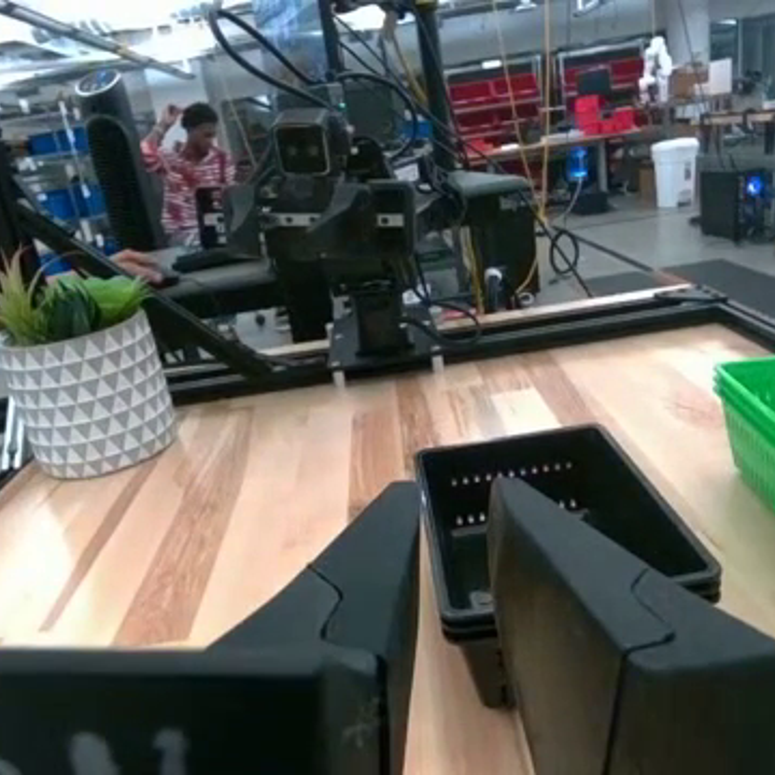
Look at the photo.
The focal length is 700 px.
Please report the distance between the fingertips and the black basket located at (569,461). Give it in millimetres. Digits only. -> 328
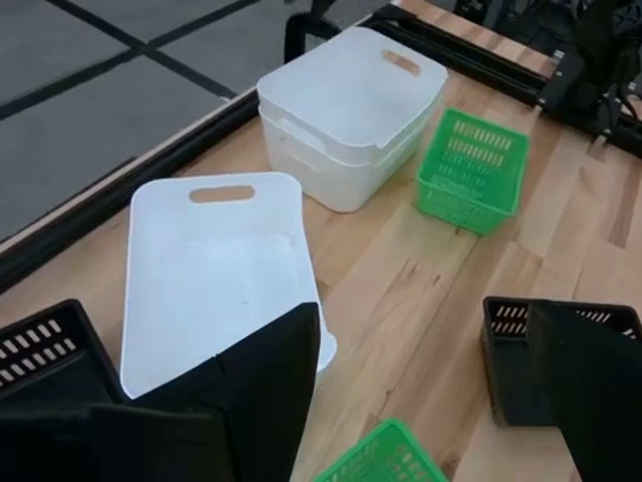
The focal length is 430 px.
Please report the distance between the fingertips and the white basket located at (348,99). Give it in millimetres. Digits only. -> 374
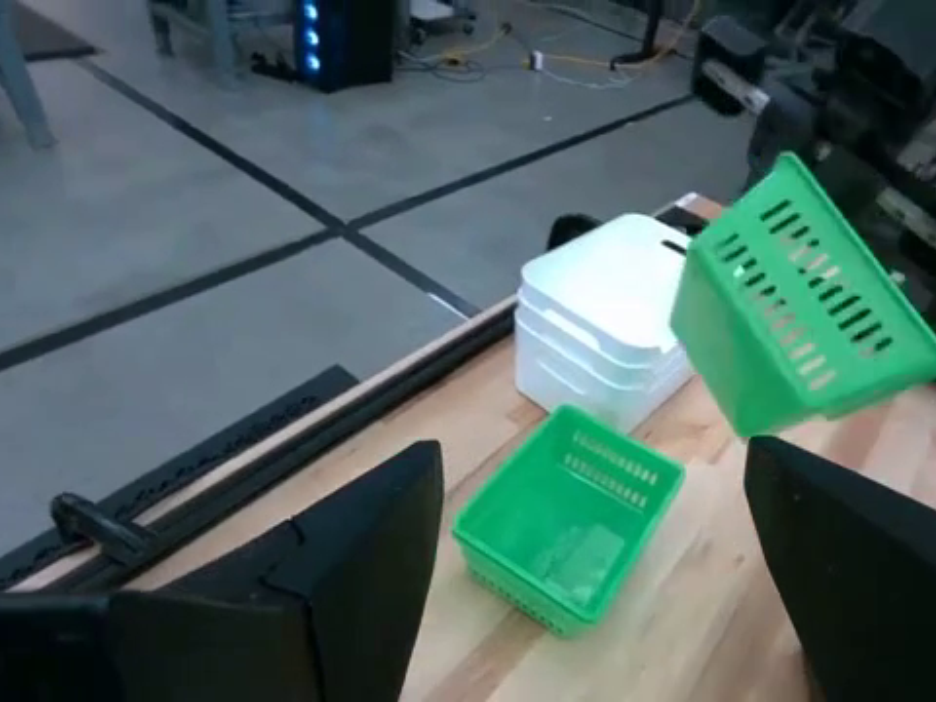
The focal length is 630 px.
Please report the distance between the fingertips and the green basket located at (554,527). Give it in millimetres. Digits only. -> 408
